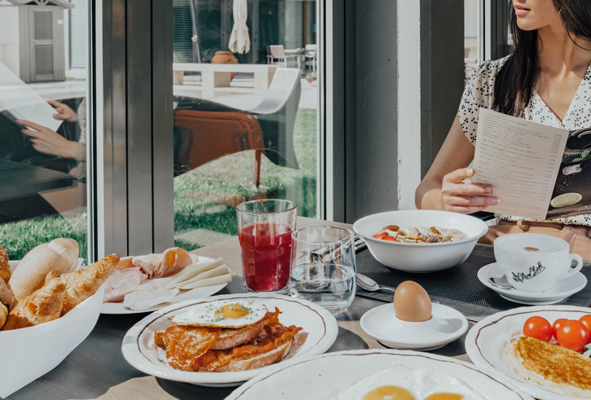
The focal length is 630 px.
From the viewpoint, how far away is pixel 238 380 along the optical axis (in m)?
0.74

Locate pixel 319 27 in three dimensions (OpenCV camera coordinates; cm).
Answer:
(9, -63, 231)

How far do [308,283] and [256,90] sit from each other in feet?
3.79

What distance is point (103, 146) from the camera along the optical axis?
1.53 meters

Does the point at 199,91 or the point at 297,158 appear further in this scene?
the point at 297,158

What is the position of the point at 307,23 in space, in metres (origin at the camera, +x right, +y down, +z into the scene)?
(0.04, -0.63, 2.25)

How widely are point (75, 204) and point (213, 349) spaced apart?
0.91m

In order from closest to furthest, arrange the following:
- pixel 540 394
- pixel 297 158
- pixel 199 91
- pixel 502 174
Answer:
pixel 540 394, pixel 502 174, pixel 199 91, pixel 297 158

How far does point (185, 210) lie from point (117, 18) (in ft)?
1.83

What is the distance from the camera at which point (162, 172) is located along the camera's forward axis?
167cm

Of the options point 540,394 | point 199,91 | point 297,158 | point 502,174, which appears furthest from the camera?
point 297,158

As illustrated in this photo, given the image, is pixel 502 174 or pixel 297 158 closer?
pixel 502 174

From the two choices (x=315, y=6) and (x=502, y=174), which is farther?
(x=315, y=6)

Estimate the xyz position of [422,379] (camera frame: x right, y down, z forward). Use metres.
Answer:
(0.14, 0.20, 0.70)

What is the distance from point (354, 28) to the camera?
2.42 metres

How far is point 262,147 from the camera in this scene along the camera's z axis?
2.12 meters

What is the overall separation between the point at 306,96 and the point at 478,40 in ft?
3.41

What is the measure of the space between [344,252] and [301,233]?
0.29ft

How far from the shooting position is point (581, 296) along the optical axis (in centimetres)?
103

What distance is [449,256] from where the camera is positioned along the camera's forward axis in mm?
1153

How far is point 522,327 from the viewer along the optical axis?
0.86 meters

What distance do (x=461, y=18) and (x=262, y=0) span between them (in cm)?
86

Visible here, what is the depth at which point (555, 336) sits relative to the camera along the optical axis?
851 mm
